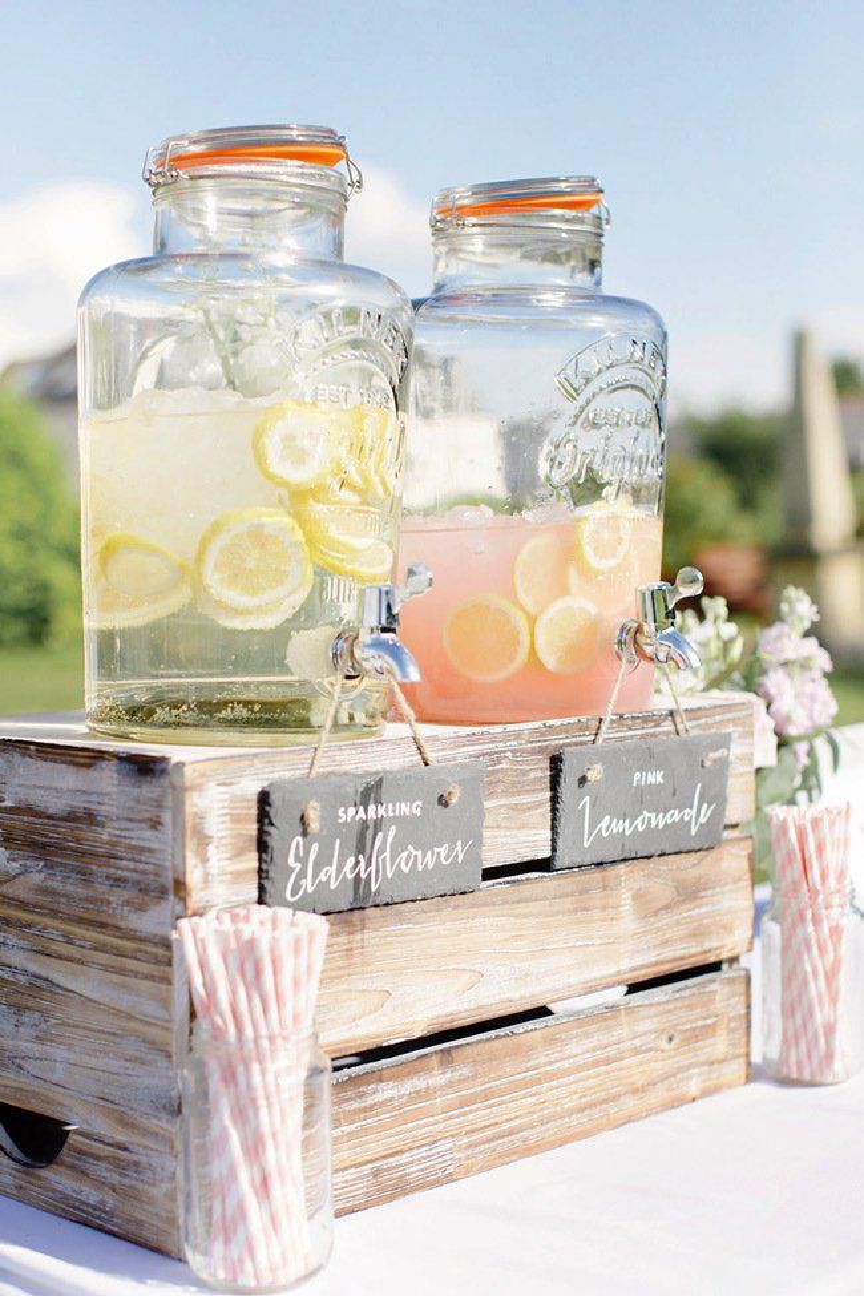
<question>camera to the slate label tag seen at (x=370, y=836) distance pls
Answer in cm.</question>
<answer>About 138.4 centimetres</answer>
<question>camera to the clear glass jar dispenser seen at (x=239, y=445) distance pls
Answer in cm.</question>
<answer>About 136.9 centimetres</answer>
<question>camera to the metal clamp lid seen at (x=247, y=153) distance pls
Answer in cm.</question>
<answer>About 139.0 centimetres</answer>
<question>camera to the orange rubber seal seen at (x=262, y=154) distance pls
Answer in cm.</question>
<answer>About 139.3 centimetres</answer>
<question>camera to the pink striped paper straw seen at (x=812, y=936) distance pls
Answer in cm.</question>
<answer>About 163.7 centimetres</answer>
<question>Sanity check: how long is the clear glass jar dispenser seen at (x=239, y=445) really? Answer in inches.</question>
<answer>About 14.3 inches</answer>
